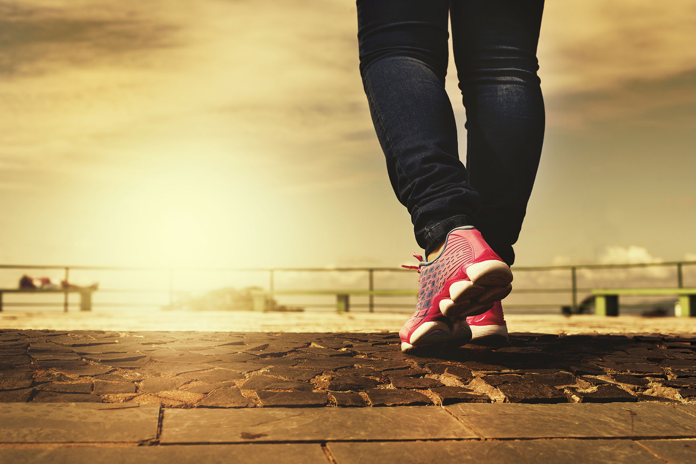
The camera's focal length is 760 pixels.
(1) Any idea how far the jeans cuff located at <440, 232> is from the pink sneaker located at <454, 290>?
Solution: 126 millimeters.
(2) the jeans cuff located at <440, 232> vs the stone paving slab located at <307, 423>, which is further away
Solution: The jeans cuff.
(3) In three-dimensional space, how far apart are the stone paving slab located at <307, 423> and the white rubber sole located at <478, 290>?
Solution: 397 millimeters.
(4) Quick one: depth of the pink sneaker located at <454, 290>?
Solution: 1178 millimeters.
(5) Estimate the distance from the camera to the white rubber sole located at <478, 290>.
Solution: 1170 millimeters.
